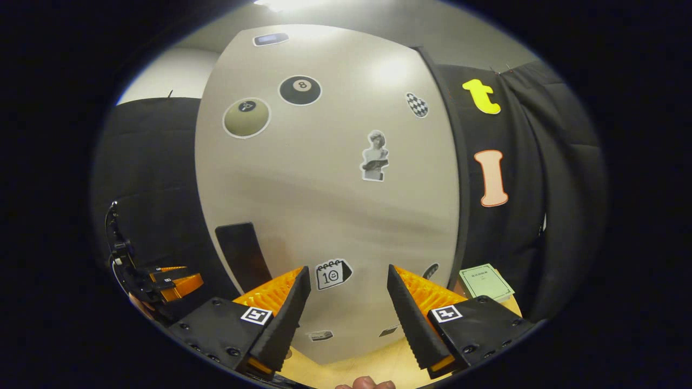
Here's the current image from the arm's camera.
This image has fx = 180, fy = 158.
**Farther one, the spot at pixel (488, 220) or the spot at pixel (327, 93)?**
The farther one is the spot at pixel (488, 220).

**Farther one, the spot at pixel (325, 193) or the spot at pixel (233, 167)?**
The farther one is the spot at pixel (325, 193).

**Farther one, the spot at pixel (272, 252) or the spot at pixel (440, 262)?**
The farther one is the spot at pixel (440, 262).

**What's the distance from my viewpoint to the spot at pixel (317, 199)?**
Around 15.7 centimetres.

